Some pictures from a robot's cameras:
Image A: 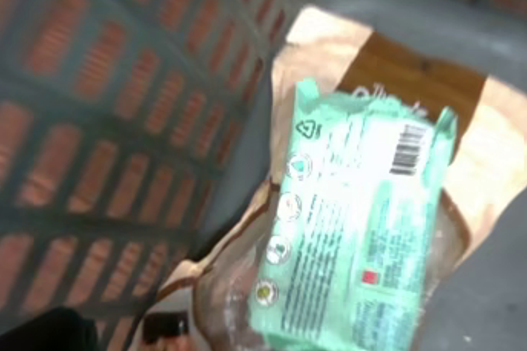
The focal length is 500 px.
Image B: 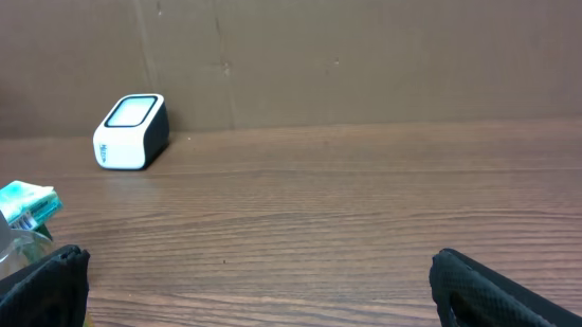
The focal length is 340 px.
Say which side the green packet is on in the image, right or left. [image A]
Right
